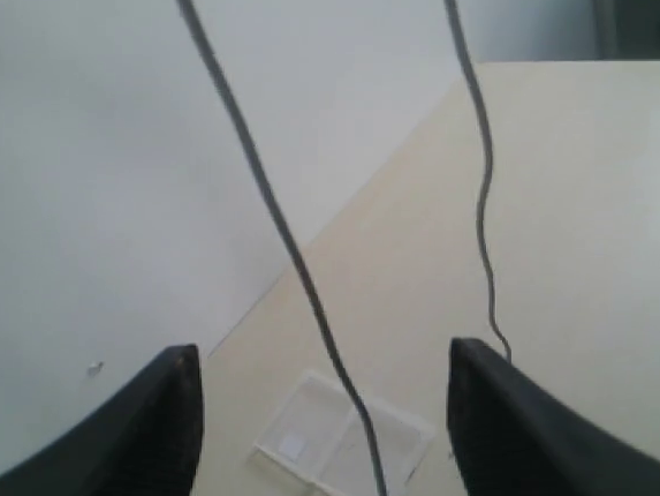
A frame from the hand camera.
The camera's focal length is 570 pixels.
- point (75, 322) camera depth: 667 mm
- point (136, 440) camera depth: 84 mm
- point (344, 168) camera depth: 950 mm
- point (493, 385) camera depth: 95 mm
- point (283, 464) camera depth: 653 mm
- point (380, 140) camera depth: 1000 mm
